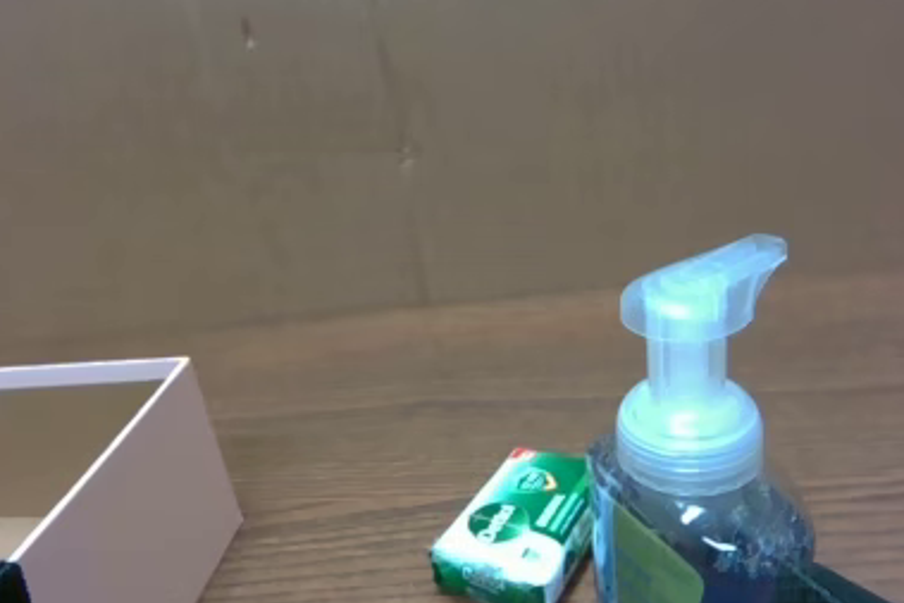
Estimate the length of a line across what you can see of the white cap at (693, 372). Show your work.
Actual span ≈ 7.0 cm
Edges: (679, 494), (707, 253)
Span in the image = √((707 - 679)² + (494 - 253)²) = 243 px
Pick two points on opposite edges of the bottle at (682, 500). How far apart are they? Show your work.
Actual span ≈ 6.0 cm
Edges: (594, 505), (794, 495)
Span in the image = √((794 - 594)² + (505 - 495)²) = 200 px
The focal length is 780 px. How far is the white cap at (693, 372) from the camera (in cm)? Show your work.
Depth = focal length × actual span / span in the image = 780 × 7.0 / 243 = 22.5 cm
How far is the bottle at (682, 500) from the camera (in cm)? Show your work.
Depth = focal length × actual span / span in the image = 780 × 6.0 / 200 = 23.4 cm
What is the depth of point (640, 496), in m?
0.23
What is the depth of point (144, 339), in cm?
69.0
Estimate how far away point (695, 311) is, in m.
0.21
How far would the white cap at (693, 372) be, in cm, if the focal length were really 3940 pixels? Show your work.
Depth = focal length × actual span / span in the image = 3940 × 7.0 / 243 = 113.5 cm
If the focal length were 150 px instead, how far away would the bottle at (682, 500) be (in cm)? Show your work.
Depth = focal length × actual span / span in the image = 150 × 6.0 / 200 = 4.5 cm
